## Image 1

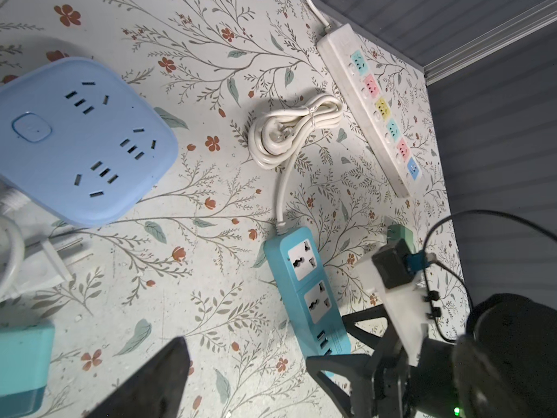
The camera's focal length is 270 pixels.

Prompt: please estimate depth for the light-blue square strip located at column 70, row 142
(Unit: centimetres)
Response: 21.1

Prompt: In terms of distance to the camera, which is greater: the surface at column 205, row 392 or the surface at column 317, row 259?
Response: surface at column 317, row 259

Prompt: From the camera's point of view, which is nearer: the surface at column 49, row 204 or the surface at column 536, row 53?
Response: surface at column 49, row 204

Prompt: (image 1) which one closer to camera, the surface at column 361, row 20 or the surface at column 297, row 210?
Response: surface at column 297, row 210

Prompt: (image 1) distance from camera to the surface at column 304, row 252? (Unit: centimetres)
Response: 31.4

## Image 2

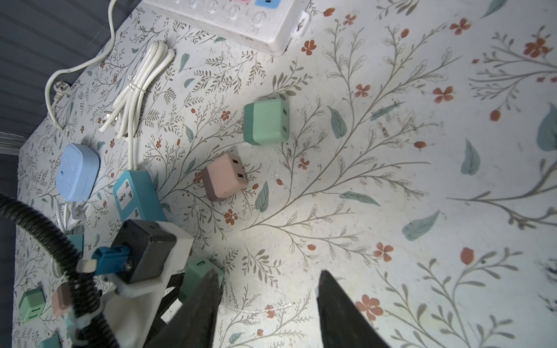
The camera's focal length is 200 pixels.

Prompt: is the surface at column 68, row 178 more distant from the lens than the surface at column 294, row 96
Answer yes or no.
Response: yes

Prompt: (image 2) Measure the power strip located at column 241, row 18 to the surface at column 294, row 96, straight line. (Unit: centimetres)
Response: 11.0

